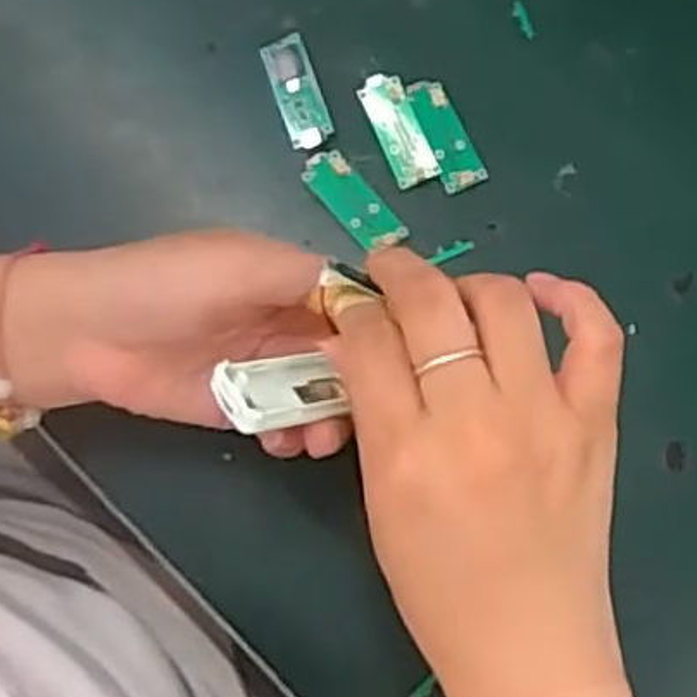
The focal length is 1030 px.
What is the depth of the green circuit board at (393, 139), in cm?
44.3
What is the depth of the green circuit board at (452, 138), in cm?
44.0
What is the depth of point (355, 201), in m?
0.43
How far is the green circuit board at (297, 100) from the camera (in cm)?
44.2
